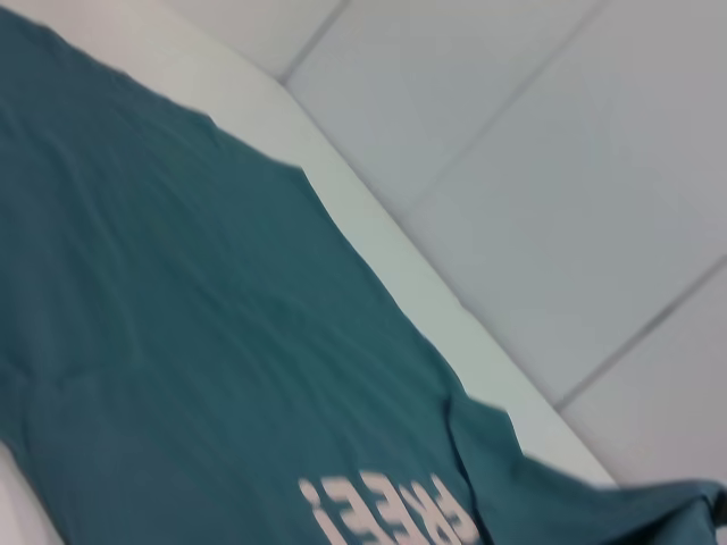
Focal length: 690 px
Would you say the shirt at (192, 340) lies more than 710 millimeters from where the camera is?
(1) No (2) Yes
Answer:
1
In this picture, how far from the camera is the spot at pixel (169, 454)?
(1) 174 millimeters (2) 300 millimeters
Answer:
2
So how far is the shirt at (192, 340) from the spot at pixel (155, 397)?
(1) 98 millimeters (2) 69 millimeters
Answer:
2
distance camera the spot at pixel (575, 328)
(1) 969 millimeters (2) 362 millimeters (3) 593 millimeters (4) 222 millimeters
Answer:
1
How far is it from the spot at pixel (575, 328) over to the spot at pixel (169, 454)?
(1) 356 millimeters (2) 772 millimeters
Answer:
2
